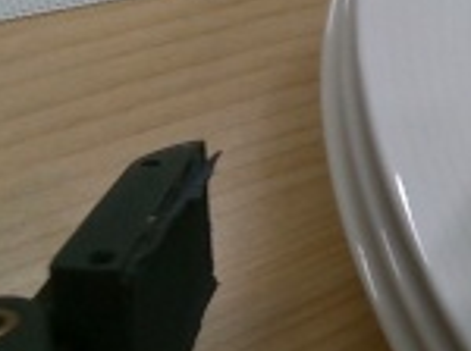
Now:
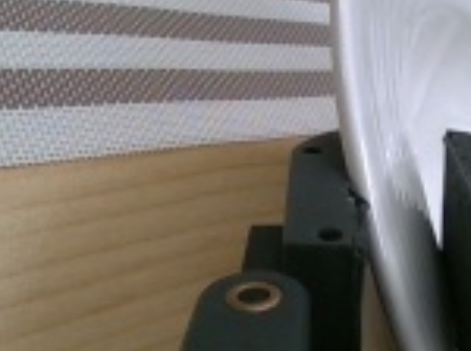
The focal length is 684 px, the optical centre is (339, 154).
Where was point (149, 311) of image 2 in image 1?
[199, 128]
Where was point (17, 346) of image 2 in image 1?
[61, 164]
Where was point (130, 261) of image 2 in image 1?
[177, 84]
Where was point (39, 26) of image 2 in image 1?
out of view
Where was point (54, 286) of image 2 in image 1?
[97, 111]
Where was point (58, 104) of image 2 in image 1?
out of view
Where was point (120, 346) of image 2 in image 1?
hidden
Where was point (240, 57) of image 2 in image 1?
out of view
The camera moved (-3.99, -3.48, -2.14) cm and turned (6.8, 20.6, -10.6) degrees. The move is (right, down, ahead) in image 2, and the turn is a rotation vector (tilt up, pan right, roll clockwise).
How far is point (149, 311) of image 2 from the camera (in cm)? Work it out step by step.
In image 1: (199, 128)
Lens distortion: small
Corrected for the turn = (199, 128) rotated by (-6.8, -20.6, 10.6) degrees = (-89, 157)
Parallax in x = -89 - 149 = -238 px
Pixels from centre = -89 - 339 = -428 px
Depth = (focal length · move right - pixels from centre · move ahead) / parallax = (684 · (-3.99) - (-428) · (-2.14)) / (-238) = (-2729.16 - 915.92) / (-238) = -3645.08 / (-238) = 15.3 cm
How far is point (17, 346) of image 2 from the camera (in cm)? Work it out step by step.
In image 1: (61, 164)
Lens distortion: small
Corrected for the turn = (61, 164) rotated by (-6.8, -20.6, 10.6) degrees = (-298, 167)
Parallax in x = -298 - 17 = -315 px
Pixels from centre = -298 - 339 = -637 px
Depth = (focal length · move right - pixels from centre · move ahead) / parallax = (684 · (-3.99) - (-637) · (-2.14)) / (-315) = (-2729.16 - 1363.18) / (-315) = -4092.34 / (-315) = 13.0 cm
